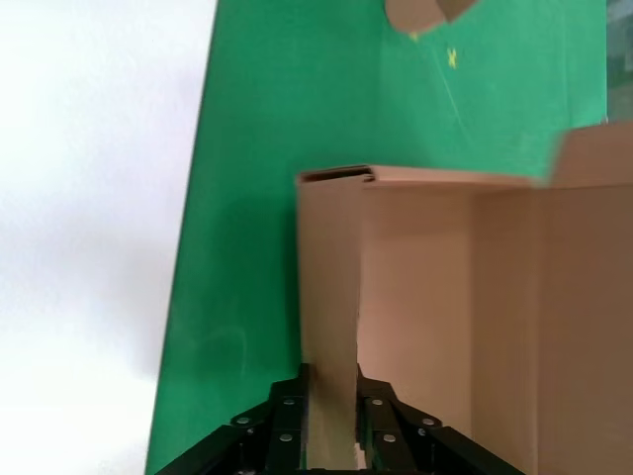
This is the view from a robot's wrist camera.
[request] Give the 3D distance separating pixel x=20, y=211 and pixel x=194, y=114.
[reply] Around 91 mm.
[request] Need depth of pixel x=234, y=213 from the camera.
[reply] Close to 211 mm.
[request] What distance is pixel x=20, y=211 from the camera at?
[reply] About 158 mm from the camera.
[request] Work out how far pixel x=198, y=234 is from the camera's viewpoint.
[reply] Maybe 199 mm.
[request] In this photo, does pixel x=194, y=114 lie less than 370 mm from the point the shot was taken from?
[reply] Yes.
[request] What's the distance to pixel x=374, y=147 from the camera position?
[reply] Around 278 mm.
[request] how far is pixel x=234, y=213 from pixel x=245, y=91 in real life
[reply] Around 70 mm.
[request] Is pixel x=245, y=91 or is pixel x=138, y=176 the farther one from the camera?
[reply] Probably pixel x=245, y=91.
